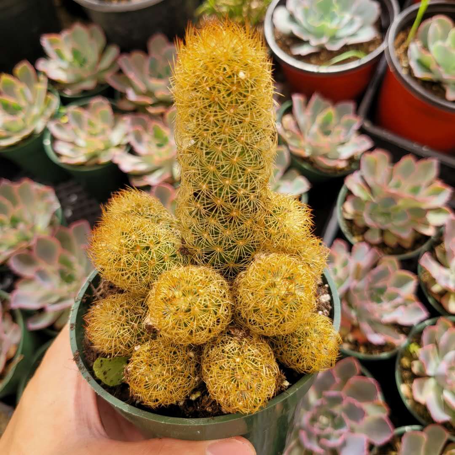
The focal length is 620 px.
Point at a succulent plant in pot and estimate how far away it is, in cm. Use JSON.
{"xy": [393, 203], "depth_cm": 54.6}
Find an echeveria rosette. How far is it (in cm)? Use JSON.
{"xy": [52, 275], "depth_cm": 52.3}
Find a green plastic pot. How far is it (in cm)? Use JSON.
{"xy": [354, 241], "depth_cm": 55.8}
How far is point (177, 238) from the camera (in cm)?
38.2
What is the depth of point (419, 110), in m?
0.551
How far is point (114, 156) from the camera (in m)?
0.584
